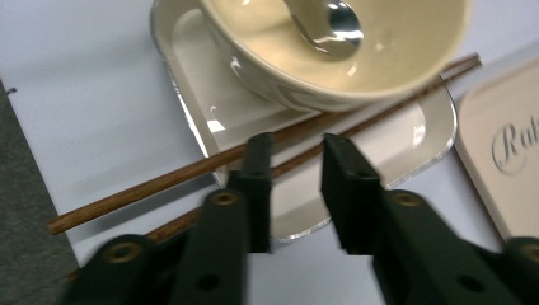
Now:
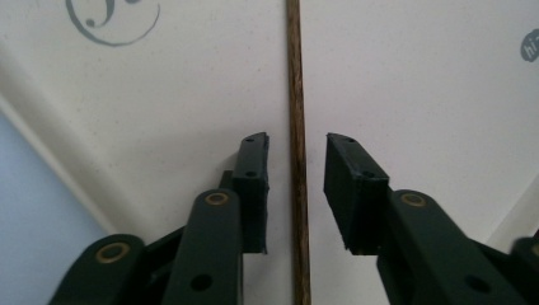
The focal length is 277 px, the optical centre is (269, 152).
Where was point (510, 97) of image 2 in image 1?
out of view
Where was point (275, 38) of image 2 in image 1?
out of view
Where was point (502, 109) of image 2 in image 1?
out of view
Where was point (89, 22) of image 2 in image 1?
[501, 162]
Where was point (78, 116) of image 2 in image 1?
[499, 208]
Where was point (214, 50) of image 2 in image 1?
out of view
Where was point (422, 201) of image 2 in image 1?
on the gripper
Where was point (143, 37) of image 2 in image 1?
[520, 170]
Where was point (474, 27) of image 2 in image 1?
out of view
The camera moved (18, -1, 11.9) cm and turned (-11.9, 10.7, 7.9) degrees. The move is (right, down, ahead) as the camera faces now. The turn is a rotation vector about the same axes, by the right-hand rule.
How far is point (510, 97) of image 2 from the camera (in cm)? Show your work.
Match in image 1: out of view, so can't triangulate
Depth ~ 18.2 cm
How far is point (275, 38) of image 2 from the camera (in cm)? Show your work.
Match in image 1: out of view, so can't triangulate
Depth ~ 11.8 cm
